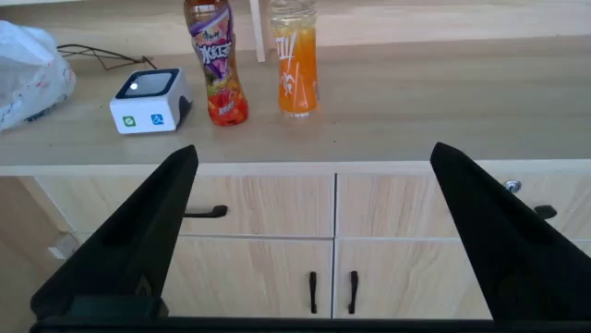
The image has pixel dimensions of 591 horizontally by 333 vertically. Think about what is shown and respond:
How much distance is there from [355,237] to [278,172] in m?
0.186

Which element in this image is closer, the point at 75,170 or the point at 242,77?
the point at 75,170

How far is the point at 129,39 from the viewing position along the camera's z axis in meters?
0.805

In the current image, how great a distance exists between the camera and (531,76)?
55.3 centimetres

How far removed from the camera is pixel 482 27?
70.5 centimetres

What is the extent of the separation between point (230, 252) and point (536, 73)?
25.79 inches

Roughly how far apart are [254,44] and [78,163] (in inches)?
19.85

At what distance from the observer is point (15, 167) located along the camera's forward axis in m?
0.450

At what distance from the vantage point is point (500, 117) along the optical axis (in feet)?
1.487

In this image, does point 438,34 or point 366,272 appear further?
point 438,34

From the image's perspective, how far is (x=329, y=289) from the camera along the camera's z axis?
23.92 inches

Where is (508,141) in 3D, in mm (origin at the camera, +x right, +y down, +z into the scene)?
(287, -34, 401)

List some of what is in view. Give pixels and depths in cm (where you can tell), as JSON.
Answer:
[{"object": "open white plastic shopping bag", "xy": [27, 69]}, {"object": "orange drink bottle", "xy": [295, 62], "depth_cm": 41.5}, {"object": "purple cap", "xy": [218, 65], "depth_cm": 41.9}, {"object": "dark-framed window", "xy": [150, 83]}]

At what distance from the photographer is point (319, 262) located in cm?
54.5

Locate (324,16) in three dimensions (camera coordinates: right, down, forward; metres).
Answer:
(0.073, -0.360, 0.717)

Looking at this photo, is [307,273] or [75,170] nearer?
[75,170]

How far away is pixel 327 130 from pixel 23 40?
660 mm

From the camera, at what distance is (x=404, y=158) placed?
38.5 cm
